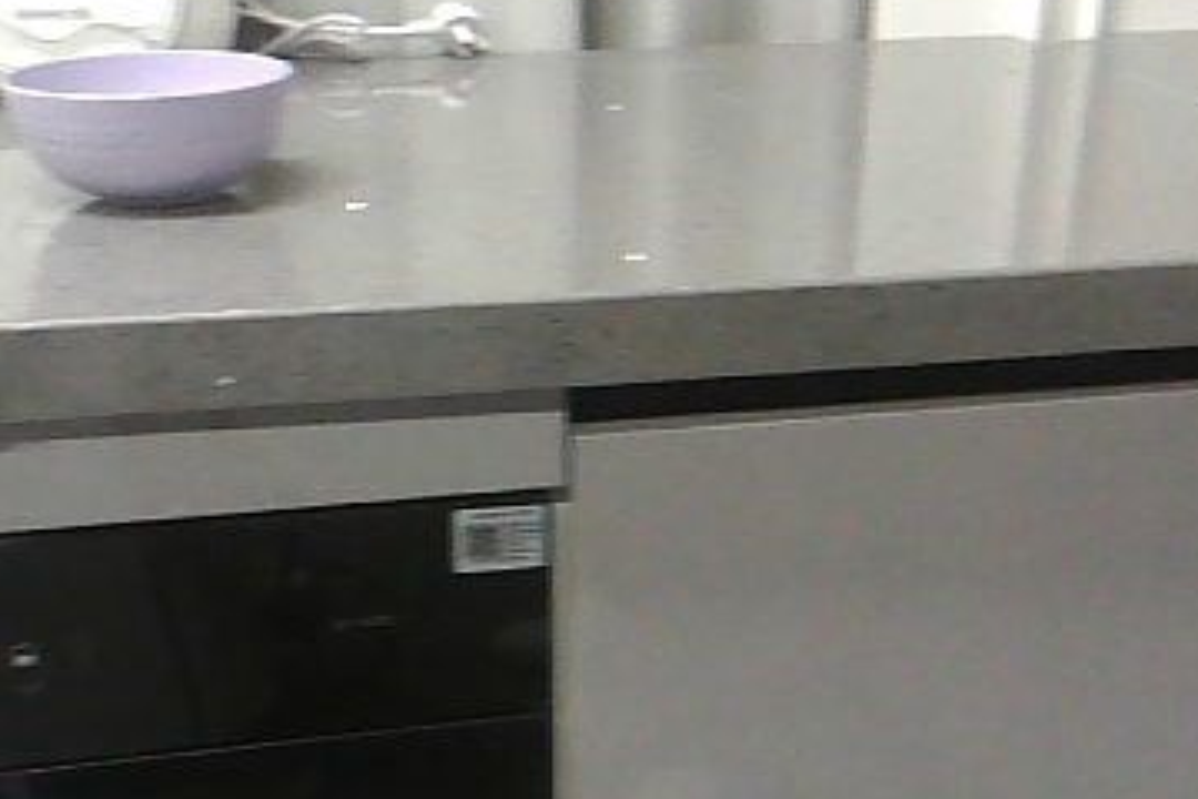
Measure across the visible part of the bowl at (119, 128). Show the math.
True size ~ 11.7 cm
Edges: (14, 128), (277, 128)
Size in pixels = 277 - 14 = 263 px
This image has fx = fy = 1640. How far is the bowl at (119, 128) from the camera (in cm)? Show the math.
Depth = focal length * true size / size in pixels = 1640 * 11.7 / 263 = 73.0 cm
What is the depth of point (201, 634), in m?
0.700
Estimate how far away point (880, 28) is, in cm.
128.7
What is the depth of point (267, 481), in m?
0.676
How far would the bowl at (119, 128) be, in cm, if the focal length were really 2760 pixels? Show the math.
Depth = focal length * true size / size in pixels = 2760 * 11.7 / 263 = 122.8 cm
